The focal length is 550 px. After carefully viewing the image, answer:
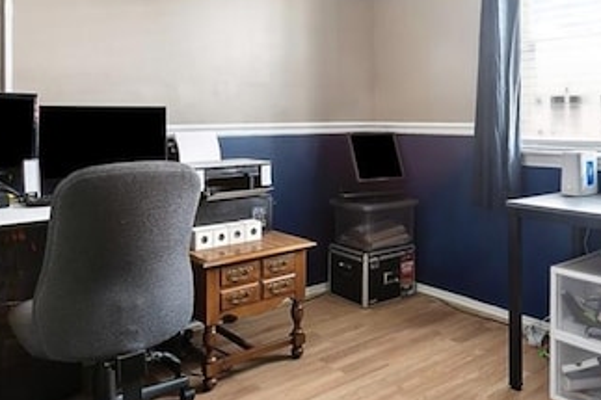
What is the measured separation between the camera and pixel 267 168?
9.42 feet

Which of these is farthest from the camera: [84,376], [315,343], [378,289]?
[378,289]

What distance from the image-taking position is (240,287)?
258 cm

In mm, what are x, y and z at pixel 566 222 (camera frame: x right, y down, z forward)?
(1081, 87, 2207)

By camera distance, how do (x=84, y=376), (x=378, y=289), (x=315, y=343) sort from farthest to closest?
(x=378, y=289)
(x=315, y=343)
(x=84, y=376)

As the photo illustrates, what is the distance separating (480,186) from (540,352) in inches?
35.9

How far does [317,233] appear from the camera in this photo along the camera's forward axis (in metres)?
3.73

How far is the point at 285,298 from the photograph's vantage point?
2691 millimetres

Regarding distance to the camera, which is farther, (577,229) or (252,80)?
(252,80)

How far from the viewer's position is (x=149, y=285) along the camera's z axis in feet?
6.08

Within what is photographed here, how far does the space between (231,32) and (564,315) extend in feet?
7.59

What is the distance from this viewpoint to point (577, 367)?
2.29 metres

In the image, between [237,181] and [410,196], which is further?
[410,196]

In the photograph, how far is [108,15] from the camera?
280cm

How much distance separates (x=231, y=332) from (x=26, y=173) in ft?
4.29

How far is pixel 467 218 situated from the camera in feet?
11.1

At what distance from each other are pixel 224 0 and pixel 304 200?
1346mm

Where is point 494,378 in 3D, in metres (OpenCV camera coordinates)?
(0.87, 0.79, 2.53)

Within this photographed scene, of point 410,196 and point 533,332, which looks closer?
point 533,332

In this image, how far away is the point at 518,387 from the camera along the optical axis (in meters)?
2.43

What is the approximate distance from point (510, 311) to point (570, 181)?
685 millimetres

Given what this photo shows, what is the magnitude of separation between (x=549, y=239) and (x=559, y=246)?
0.06 metres

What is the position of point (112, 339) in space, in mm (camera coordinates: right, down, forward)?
(-586, 431, 1834)
